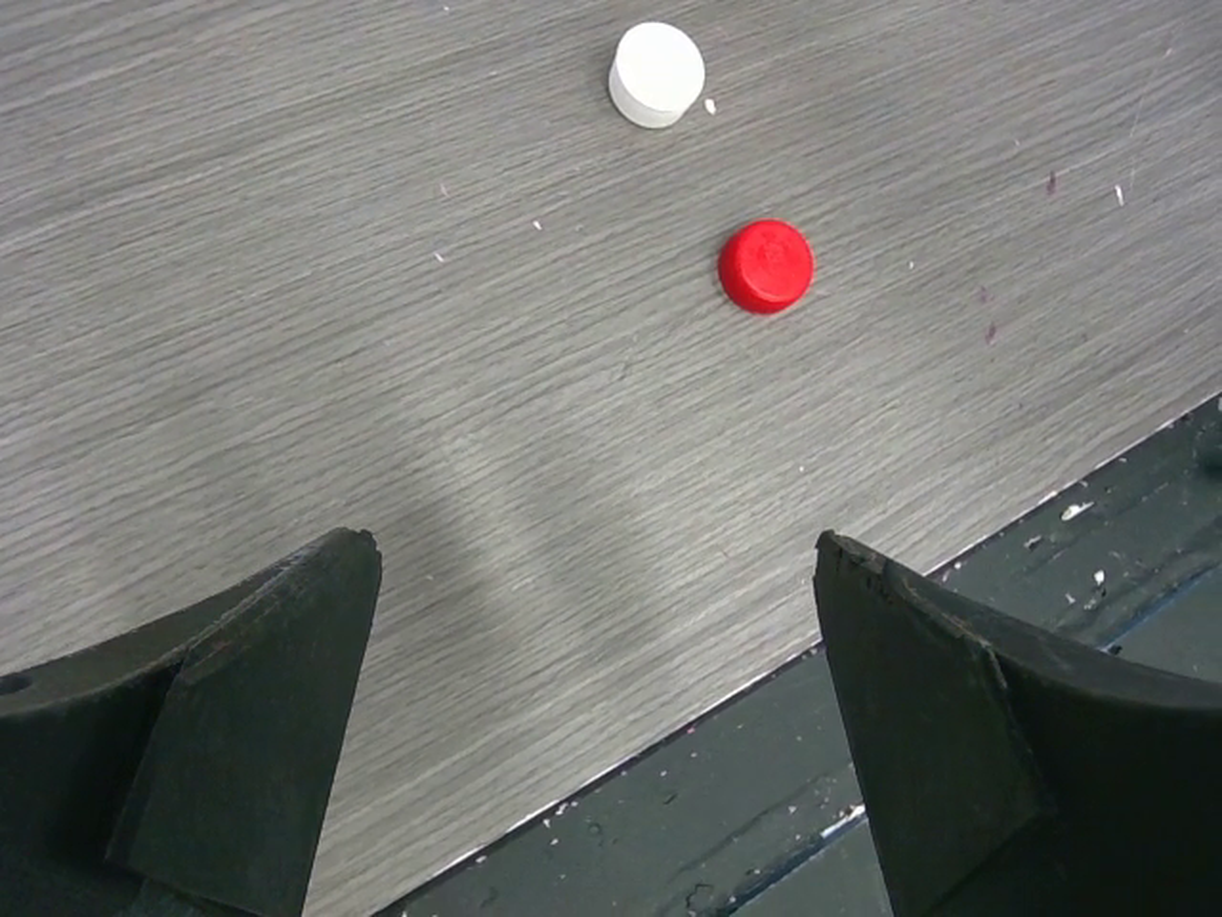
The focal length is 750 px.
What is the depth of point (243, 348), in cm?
22.4
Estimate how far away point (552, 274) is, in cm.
24.9
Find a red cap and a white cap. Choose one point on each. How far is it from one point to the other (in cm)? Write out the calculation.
Red cap: at (766, 266), depth: about 25.7 cm
White cap: at (659, 65), depth: about 25.1 cm
Gap across the image: about 7.6 cm
Depth gap = 25.7 - 25.1 = 0.6 cm
Distance = sqrt(gap across the image^2 + depth gap^2) = sqrt(7.6^2 + 0.6^2) = 7.6 cm
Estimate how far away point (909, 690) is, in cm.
10.2
